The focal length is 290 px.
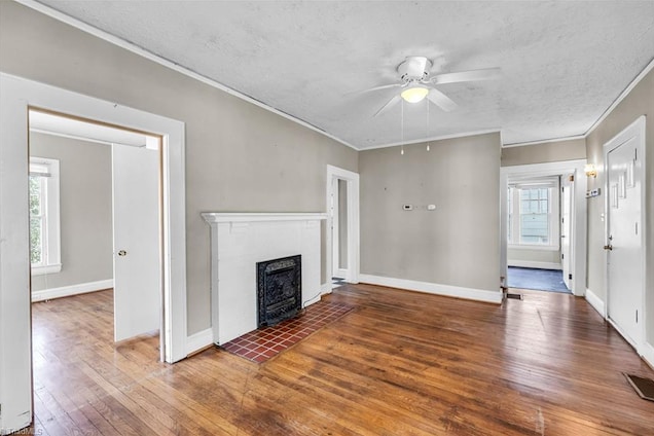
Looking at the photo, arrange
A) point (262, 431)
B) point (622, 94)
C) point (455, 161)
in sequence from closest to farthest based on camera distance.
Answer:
point (262, 431), point (622, 94), point (455, 161)

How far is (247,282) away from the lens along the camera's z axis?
10.6 feet

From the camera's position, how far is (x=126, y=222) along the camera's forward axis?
310cm

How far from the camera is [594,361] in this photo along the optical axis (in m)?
2.64

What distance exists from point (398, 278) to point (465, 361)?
8.74 feet

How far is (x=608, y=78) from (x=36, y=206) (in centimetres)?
760

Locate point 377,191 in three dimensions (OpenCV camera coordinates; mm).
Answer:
(985, -508, 5546)

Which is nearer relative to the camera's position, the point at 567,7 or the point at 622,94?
the point at 567,7

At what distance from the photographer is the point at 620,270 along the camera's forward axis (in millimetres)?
3245

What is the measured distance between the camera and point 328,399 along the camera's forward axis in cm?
209

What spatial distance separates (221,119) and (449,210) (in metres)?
3.75

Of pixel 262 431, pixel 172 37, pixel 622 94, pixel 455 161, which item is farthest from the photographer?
pixel 455 161

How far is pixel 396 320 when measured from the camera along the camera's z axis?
12.1 feet

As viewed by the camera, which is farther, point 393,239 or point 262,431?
point 393,239

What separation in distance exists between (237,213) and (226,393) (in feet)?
5.45

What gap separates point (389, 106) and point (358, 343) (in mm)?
2431

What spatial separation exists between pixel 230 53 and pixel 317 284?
3151 millimetres

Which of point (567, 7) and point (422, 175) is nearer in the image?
point (567, 7)

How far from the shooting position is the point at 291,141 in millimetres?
4004

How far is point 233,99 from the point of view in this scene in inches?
123

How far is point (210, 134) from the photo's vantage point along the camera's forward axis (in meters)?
2.90

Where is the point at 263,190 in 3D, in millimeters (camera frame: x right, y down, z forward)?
(-780, -338, 3551)

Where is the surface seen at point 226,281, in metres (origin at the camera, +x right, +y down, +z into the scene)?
(-1.04, 0.65, 2.98)
